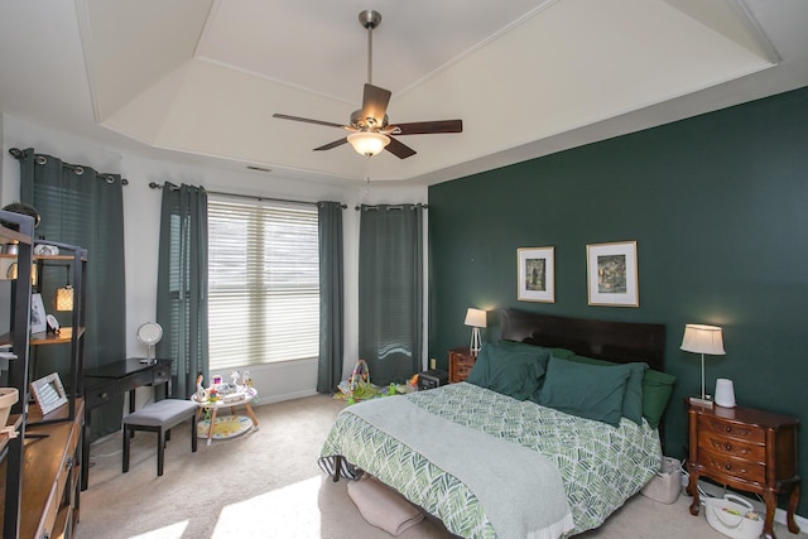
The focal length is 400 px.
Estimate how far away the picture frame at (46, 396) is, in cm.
220.9
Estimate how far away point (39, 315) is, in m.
2.37
